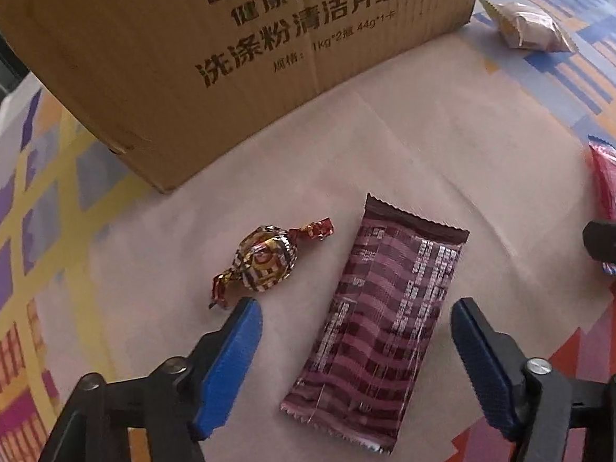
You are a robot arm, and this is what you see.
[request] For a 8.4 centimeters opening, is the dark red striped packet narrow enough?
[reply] Yes
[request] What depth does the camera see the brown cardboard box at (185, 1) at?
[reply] The z-distance from the camera to the brown cardboard box at (185, 1) is 8.2 centimeters.
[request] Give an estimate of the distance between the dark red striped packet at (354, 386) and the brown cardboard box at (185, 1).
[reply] Measured in 3D, the distance from the dark red striped packet at (354, 386) to the brown cardboard box at (185, 1) is 15.2 centimeters.
